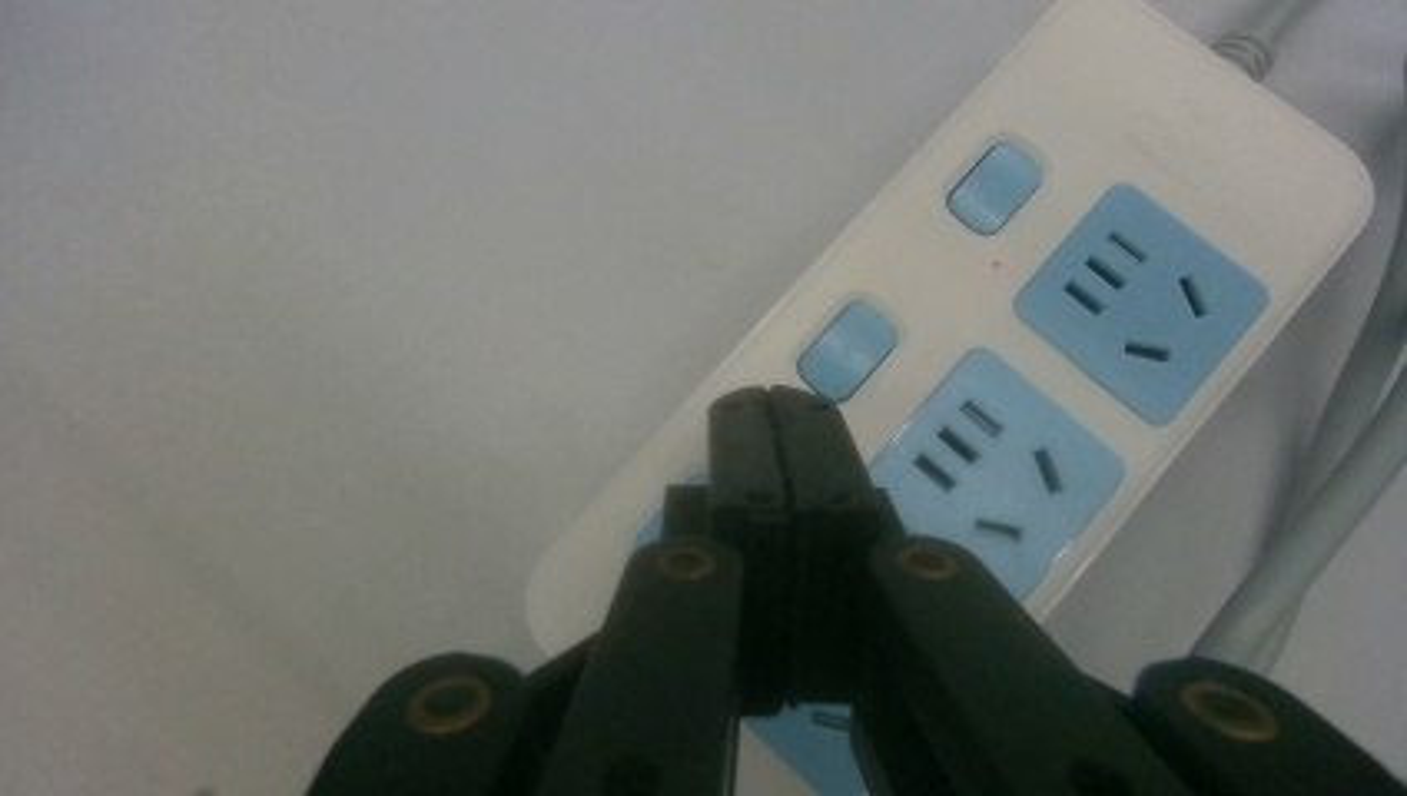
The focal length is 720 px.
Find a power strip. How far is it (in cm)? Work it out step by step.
Pixel: (1033, 316)
Endpoints: (810, 273), (1104, 547)
Apparent size = √((1104 - 810)² + (547 - 273)²) = 402 px
True size ≈ 7.0 cm
Depth = focal length · true size / apparent size = 720 · 7.0 / 402 = 12.5 cm
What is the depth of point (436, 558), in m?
0.156
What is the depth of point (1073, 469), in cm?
12.5
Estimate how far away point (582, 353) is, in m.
0.163
